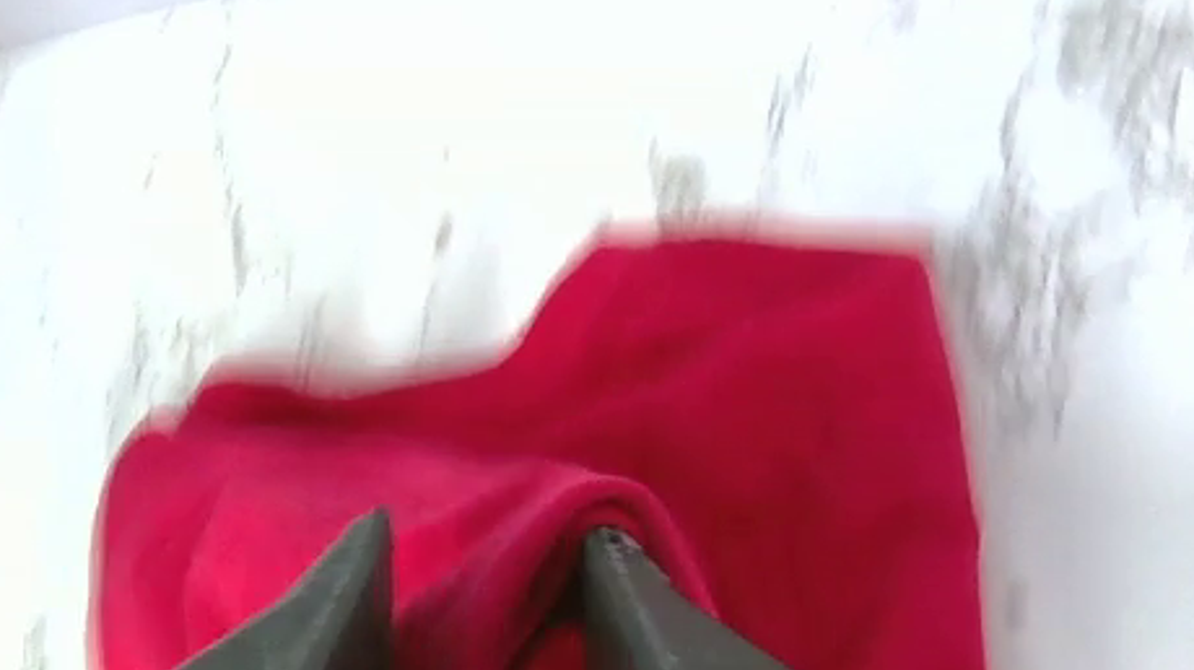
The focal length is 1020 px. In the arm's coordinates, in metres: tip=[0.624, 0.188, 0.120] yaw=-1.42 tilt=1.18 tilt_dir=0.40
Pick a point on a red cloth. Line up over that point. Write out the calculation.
Red cloth: pixel (738, 401)
Spot straight below the gripper: (708, 583)
Error right in the image ≈ 0.017 m
Error up in the image ≈ 0.036 m
Image right, in the arm's axes = (cos(yaw), sin(yaw)) = (cos(-1.42), sin(-1.42)) = (0.150, -0.989)
Image up, in the arm's axes = (-sin(yaw), cos(yaw)) = (0.989, 0.150)
Move = error right × image right + error up × image up = 0.017 × (0.150, -0.989) + 0.036 × (0.989, 0.150) = (0.038, -0.011) m
New position = tip + move = (0.624, 0.188) + (0.038, -0.011) = (0.662, 0.177) m
Length of the move = √(0.038² + (-0.011)²) = 0.040 m
Lined up to begin with (within 0.02 m)? 0.040 ≥ 0.02, so no
